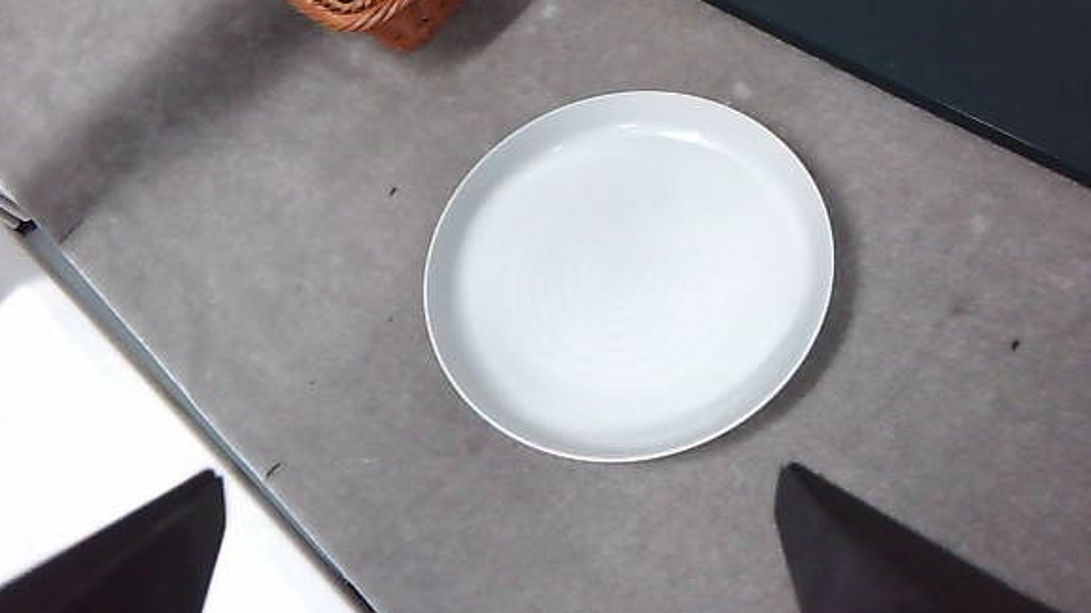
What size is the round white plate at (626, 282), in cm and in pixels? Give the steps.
True size ~ 18.4 cm
Opposite edges: (426, 277), (832, 277)
Size in the image = 832 - 426 = 406 px
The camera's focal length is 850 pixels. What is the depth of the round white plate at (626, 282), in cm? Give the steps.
Depth = focal length * true size / size in the image = 850 * 18.4 / 406 = 38.5 cm
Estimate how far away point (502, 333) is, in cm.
40.4
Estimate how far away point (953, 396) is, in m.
0.34
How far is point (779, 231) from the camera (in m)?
0.38
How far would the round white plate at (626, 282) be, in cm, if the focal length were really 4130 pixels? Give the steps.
Depth = focal length * true size / size in the image = 4130 * 18.4 / 406 = 187.2 cm
